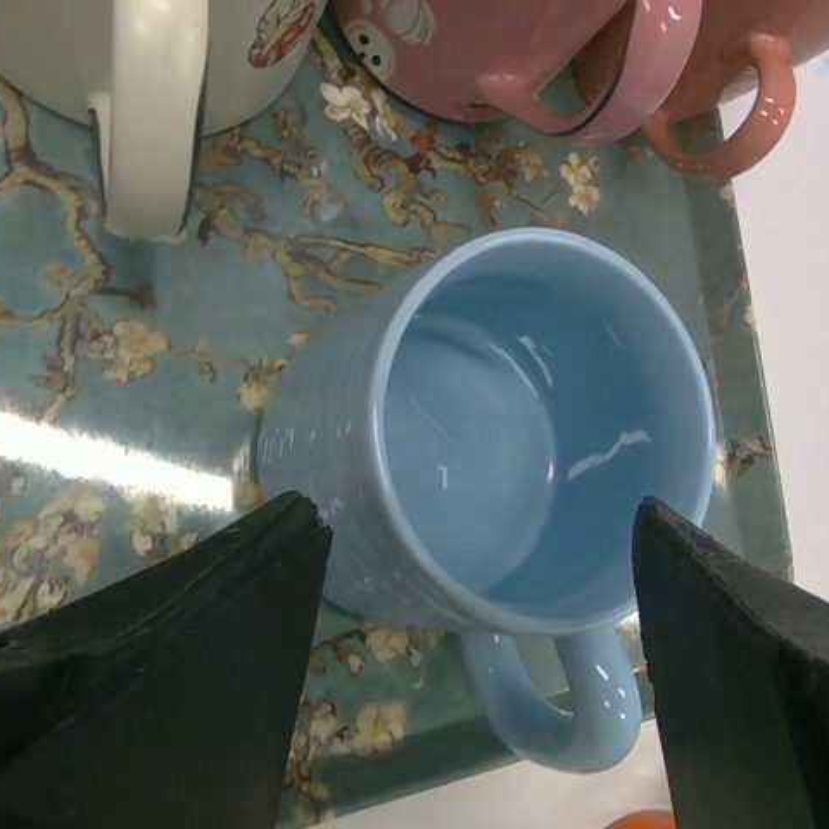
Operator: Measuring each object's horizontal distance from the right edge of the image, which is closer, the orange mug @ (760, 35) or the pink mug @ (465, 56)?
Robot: The orange mug
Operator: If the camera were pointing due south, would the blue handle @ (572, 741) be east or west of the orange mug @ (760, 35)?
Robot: East
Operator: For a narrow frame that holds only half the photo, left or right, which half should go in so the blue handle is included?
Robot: Right
